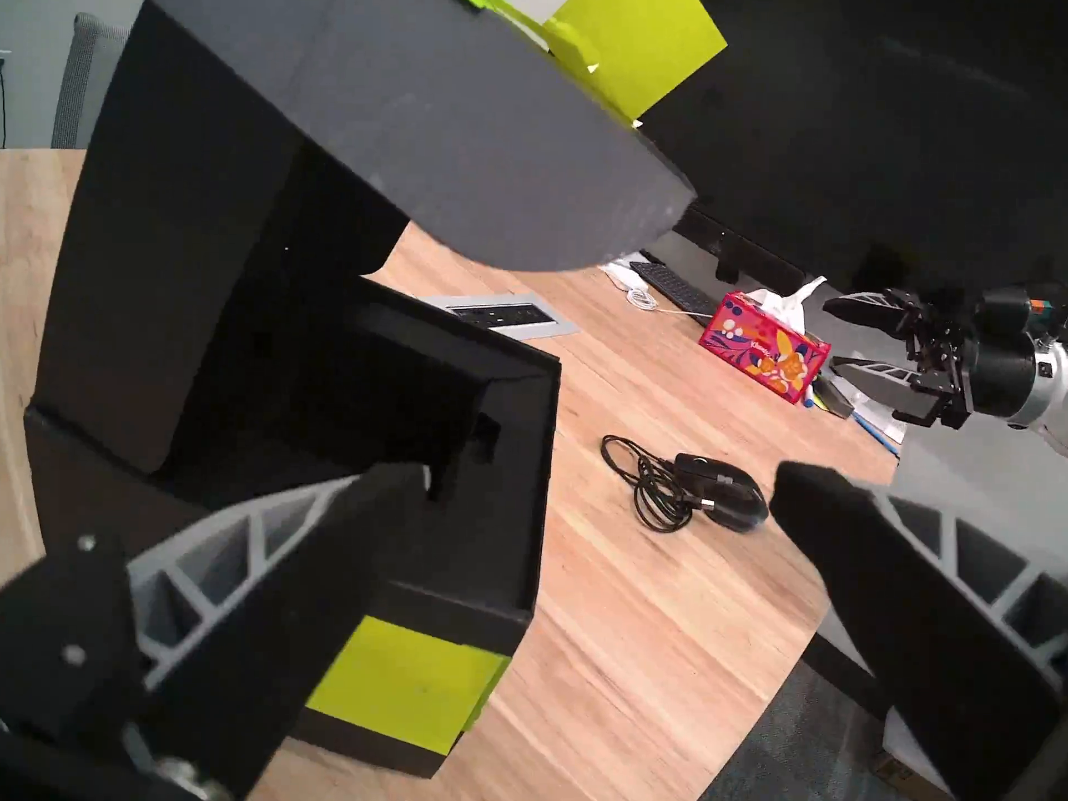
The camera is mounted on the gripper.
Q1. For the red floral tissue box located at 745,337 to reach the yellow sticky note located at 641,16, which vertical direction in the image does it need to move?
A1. Up.

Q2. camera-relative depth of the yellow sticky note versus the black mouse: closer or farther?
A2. Closer.

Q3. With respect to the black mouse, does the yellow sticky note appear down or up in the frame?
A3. Up.

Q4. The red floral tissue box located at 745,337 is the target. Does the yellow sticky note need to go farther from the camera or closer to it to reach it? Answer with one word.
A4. Farther.

